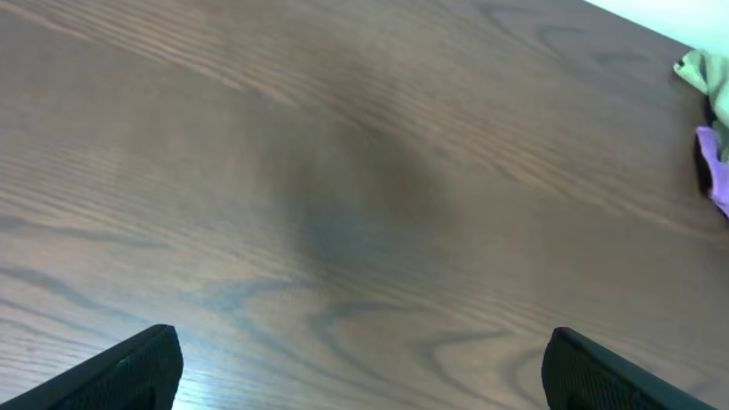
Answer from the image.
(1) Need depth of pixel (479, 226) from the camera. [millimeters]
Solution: 455 mm
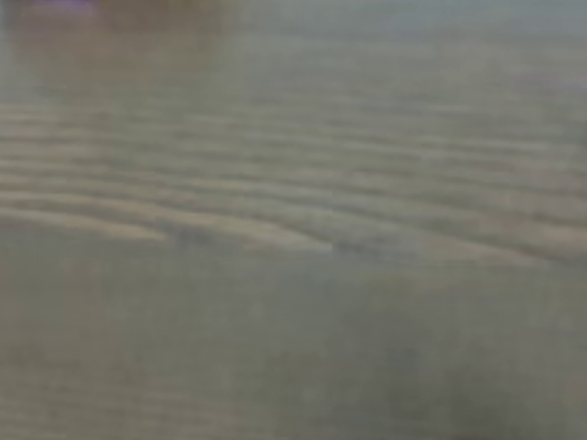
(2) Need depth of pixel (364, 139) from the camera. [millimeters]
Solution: 373 mm
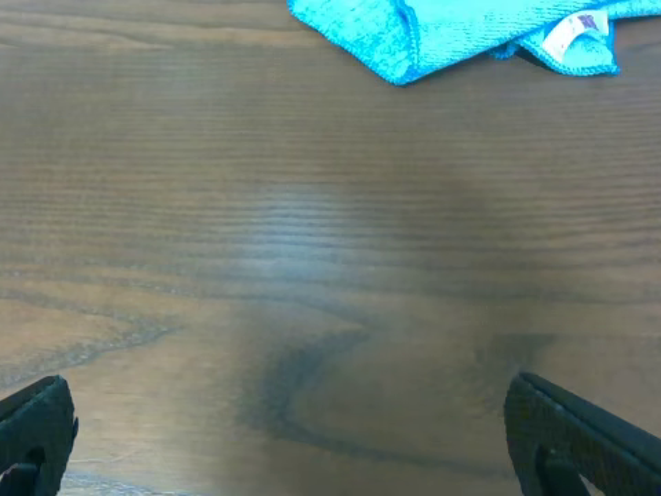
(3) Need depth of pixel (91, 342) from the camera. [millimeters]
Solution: 180 mm
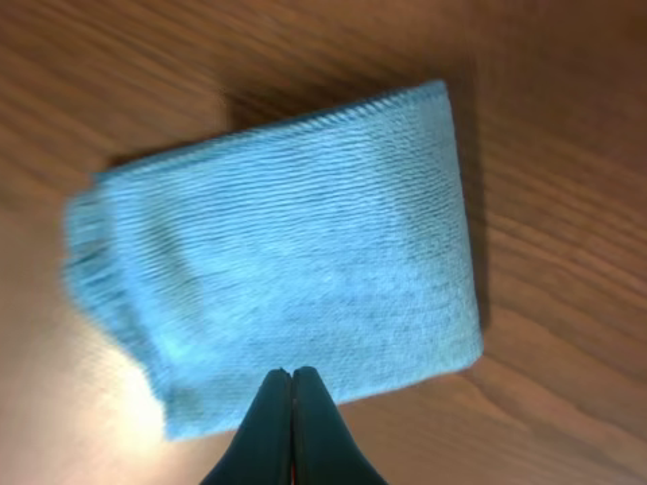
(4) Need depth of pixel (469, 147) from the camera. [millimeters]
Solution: 190 mm
